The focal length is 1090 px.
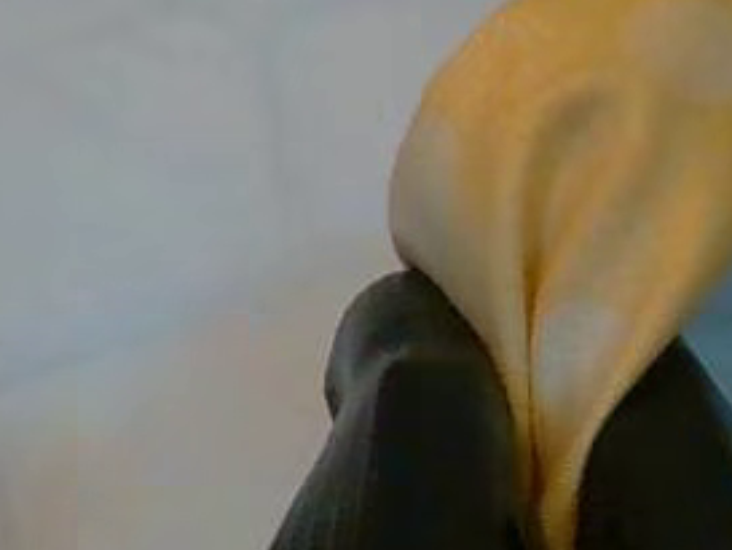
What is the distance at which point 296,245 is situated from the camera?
0.286m

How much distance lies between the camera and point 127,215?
305 millimetres

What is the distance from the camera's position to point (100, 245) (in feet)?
0.992

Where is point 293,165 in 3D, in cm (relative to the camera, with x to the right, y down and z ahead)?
(-2.1, -3.0, 30.2)

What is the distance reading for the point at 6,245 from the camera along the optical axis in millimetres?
310

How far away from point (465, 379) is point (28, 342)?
0.802 feet

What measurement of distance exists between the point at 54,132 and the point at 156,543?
136mm

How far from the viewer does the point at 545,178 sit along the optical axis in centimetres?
7.5

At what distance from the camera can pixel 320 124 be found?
1.009 feet

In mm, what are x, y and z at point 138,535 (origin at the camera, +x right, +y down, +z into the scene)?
(-54, 62, 259)

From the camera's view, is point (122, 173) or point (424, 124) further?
point (122, 173)

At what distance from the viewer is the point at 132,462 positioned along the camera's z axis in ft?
0.877

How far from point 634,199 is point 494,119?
1.2 centimetres

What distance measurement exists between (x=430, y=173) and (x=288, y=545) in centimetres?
3.0

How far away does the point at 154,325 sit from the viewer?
0.931 ft

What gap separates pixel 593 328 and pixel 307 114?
0.811 ft

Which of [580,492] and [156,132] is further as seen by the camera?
[156,132]

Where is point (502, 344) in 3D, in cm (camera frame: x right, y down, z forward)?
(0.9, 0.5, 7.2)

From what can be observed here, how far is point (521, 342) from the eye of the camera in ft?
0.234
